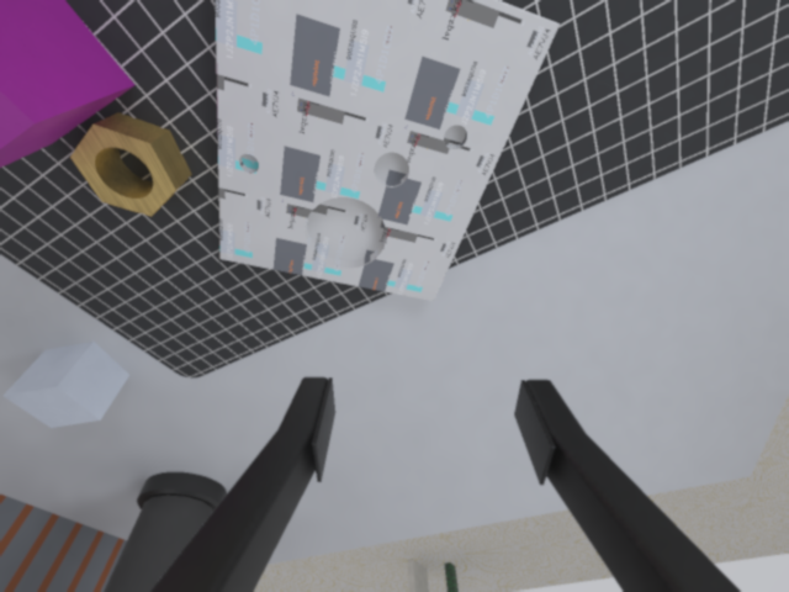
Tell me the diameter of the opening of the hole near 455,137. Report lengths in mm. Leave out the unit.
11
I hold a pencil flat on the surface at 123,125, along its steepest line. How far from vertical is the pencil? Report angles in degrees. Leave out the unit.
0
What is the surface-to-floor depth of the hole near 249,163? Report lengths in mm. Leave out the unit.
5
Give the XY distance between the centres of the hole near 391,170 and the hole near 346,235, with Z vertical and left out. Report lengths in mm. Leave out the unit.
46
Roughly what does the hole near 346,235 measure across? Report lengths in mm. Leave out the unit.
46
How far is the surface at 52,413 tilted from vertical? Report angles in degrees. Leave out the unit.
90
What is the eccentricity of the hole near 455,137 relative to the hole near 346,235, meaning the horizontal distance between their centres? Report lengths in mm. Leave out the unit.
78
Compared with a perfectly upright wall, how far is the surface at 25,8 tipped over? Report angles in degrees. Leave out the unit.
0
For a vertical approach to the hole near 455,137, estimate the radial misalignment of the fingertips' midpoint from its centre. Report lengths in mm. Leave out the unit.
58
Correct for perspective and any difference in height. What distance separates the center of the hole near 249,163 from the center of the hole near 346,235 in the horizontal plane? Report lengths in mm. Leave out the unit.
61
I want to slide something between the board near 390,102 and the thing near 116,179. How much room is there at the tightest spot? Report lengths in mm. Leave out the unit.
16
